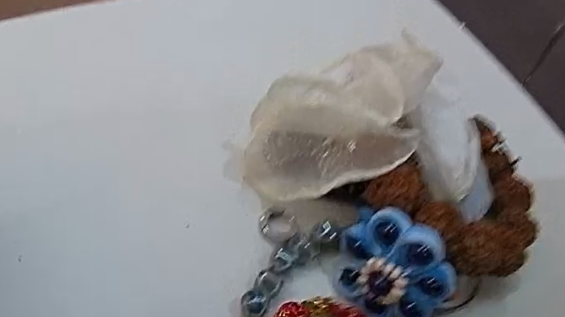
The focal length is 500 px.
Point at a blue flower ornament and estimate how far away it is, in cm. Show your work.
Location: (398, 273)
Endpoints: (344, 230), (441, 302)
Size in the image = sqrt((441 - 344)**2 + (302 - 230)**2) = 121 px
Real size ~ 3.9 cm
Depth = focal length * real size / size in the image = 500 * 3.9 / 121 = 16.1 cm
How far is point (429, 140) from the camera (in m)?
0.164
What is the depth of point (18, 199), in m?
0.152
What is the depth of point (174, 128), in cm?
18.6
